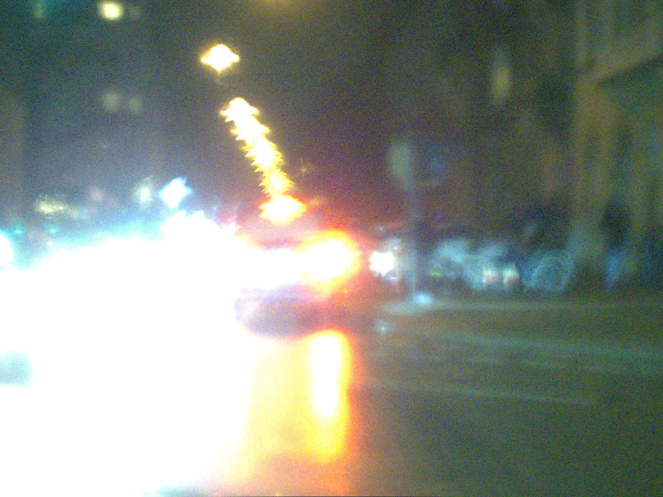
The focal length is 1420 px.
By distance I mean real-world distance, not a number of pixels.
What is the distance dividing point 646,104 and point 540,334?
15.2 meters

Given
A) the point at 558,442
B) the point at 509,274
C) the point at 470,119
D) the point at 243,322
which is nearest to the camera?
the point at 558,442

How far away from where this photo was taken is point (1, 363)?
45.1ft

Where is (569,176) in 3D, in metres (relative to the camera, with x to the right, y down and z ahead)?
(7.30, -2.20, 43.61)

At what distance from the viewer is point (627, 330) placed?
19.7m

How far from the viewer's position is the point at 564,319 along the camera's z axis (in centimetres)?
2166

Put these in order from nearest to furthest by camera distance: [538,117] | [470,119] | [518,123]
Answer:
[538,117] → [518,123] → [470,119]

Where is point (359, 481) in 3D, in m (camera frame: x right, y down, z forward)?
(0.16, 1.31, 8.02)

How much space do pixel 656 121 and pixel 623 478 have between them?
83.4ft

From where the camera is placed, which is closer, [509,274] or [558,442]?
[558,442]

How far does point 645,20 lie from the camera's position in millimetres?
35489

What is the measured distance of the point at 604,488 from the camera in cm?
813

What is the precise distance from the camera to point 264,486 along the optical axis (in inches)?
305

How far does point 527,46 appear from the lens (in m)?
51.8

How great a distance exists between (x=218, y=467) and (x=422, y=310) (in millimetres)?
16845

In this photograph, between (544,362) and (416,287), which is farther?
(416,287)

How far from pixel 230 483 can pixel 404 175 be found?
1880cm

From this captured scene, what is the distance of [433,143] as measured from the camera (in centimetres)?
2660

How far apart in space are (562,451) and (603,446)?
332 mm

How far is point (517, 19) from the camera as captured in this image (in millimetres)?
52153

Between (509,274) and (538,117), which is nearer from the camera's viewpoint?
(509,274)

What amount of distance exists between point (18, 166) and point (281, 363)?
49.4 metres

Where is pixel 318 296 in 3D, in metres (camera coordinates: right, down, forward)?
(-0.21, 0.79, 23.57)
